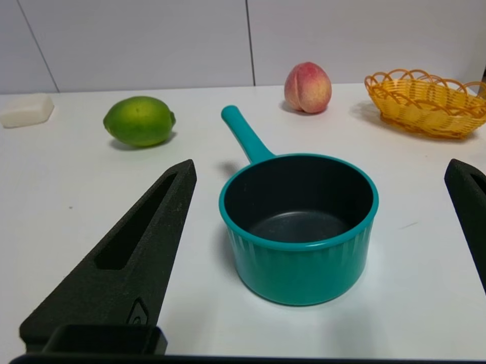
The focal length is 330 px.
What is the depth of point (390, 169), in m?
0.369
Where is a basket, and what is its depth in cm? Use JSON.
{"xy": [430, 104], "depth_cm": 39.4}
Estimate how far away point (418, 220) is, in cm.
30.1
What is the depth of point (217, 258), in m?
0.273
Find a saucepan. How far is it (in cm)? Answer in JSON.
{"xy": [298, 227], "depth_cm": 29.0}
